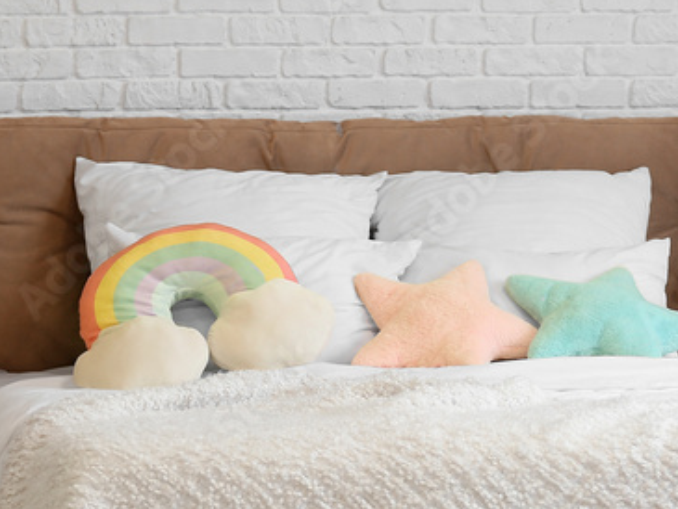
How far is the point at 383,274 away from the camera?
3898mm

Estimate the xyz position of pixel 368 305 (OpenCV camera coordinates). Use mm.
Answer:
(61, 105, 3811)

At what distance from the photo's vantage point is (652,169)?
431 cm

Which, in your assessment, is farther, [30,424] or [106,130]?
[106,130]

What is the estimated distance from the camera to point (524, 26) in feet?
14.3

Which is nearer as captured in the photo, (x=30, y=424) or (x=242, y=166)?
(x=30, y=424)

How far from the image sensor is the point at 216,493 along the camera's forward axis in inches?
116

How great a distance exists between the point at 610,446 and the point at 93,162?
155 centimetres

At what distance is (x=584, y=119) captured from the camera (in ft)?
14.2

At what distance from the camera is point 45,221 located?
4115mm

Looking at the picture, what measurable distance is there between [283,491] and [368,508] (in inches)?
5.4

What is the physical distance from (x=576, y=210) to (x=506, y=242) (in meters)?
0.19

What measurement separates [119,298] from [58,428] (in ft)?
2.06

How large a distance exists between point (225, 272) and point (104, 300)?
10.0 inches

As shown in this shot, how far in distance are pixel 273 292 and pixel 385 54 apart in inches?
35.8

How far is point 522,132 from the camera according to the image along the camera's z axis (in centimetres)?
428

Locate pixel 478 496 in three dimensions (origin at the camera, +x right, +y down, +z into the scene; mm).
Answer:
(222, 386, 2968)

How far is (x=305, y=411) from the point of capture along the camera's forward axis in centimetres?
319

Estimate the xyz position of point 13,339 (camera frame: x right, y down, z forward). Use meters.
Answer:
(-0.72, 0.19, 4.09)

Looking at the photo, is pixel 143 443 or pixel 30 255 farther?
pixel 30 255

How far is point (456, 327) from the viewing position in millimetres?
3712
